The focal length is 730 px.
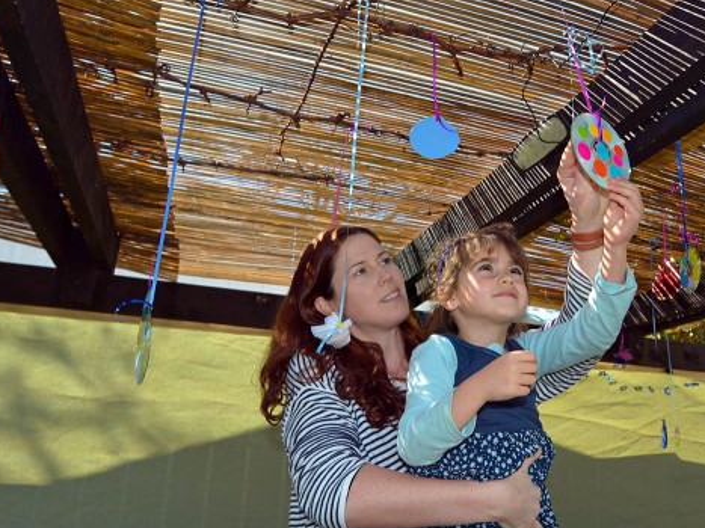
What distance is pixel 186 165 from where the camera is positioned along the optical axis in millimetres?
2589

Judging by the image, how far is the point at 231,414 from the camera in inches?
128

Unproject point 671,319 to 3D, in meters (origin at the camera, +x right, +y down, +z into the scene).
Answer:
(1.69, 0.29, 3.82)

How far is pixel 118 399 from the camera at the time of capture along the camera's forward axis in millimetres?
3132

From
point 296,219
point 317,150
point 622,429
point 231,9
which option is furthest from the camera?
point 622,429

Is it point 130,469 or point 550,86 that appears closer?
point 550,86

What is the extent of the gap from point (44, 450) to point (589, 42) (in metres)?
2.51

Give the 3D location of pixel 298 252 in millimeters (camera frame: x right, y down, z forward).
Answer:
(-241, -50, 3295)

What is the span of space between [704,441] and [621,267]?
325 centimetres

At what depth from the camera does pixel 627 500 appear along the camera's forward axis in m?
3.64

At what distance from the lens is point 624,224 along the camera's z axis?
112cm

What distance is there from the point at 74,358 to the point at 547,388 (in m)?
2.35

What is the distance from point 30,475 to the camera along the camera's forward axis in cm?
293

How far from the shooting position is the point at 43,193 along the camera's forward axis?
8.30ft

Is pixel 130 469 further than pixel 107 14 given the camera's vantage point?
Yes

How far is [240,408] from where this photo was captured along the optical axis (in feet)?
10.7

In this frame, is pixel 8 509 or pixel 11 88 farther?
pixel 8 509

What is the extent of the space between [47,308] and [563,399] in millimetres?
2489

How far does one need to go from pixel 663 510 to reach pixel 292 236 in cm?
238

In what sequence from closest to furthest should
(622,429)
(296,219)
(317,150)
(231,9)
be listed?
1. (231,9)
2. (317,150)
3. (296,219)
4. (622,429)

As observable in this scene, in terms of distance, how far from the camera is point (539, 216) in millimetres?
2474

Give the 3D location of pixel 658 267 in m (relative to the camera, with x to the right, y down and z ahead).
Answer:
(1.40, 0.02, 3.28)

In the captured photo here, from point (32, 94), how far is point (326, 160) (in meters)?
1.03
